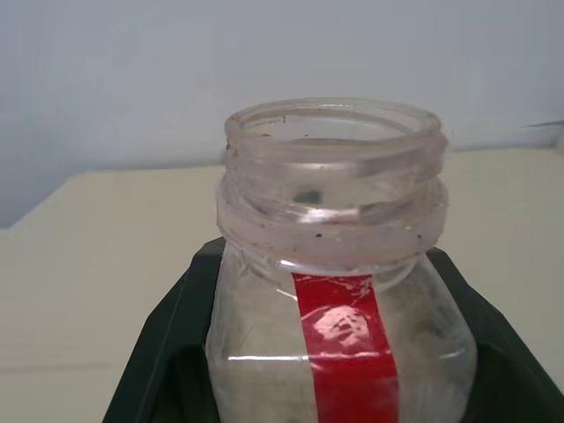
Q1. What's the distance to the spot at (151,321) from the camera position (cm)? No need to be exact.
A1. ~6cm

Q2. From the camera, how far is the spot at (180,294) (cm)? No need to be exact.
A2. ~7cm

Q3. depth of the spot at (189,306)
I need it in cm. No need to be exact.
A3. ~6cm

Q4. depth from camera for the spot at (192,273)
I need it in cm. No need to be exact.
A4. ~7cm

